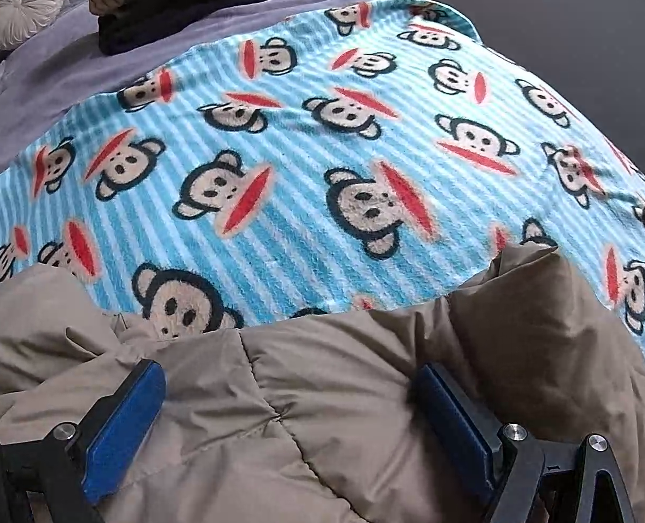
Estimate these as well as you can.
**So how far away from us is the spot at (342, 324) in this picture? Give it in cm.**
13.0 cm

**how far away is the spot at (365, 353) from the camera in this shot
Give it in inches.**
4.8 in

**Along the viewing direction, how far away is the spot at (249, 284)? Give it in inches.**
7.3 in

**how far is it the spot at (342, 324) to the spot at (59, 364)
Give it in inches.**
5.3 in

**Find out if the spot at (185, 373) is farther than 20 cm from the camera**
no

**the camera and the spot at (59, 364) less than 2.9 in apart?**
no

